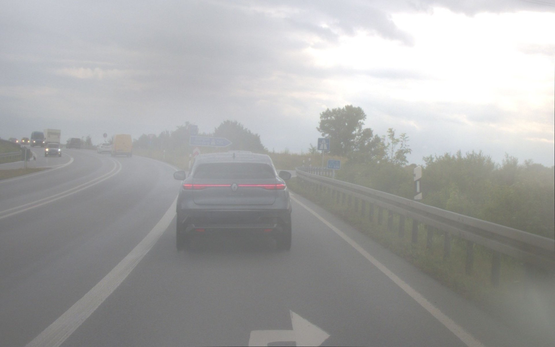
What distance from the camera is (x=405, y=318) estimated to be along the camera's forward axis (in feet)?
30.1

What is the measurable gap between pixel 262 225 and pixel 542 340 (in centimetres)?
615

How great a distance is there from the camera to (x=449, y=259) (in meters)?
14.4

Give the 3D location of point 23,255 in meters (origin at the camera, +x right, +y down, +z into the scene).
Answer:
(-3.58, 1.21, 14.07)

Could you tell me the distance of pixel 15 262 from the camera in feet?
44.0

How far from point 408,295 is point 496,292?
3.33 feet

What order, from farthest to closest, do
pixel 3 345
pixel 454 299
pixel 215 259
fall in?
pixel 215 259, pixel 454 299, pixel 3 345

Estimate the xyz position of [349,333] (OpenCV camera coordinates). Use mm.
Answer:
(623, 1365, 8343)

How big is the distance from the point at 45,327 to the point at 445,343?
3.43 metres

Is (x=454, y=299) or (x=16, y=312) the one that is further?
(x=454, y=299)

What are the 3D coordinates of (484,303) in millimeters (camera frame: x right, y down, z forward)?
(2169, 1375, 10297)

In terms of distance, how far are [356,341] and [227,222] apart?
6.05m

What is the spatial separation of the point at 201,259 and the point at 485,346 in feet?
21.8

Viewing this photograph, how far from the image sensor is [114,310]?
958 centimetres

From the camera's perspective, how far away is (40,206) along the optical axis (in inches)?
1014

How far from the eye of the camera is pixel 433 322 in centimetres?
897

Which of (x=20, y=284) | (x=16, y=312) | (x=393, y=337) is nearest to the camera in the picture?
(x=393, y=337)

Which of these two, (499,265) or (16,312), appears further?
(499,265)

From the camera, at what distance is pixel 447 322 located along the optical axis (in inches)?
351

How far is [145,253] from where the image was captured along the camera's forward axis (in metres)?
14.3

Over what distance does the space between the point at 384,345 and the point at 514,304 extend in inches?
106

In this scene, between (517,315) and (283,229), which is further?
(283,229)

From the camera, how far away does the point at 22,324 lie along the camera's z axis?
872cm
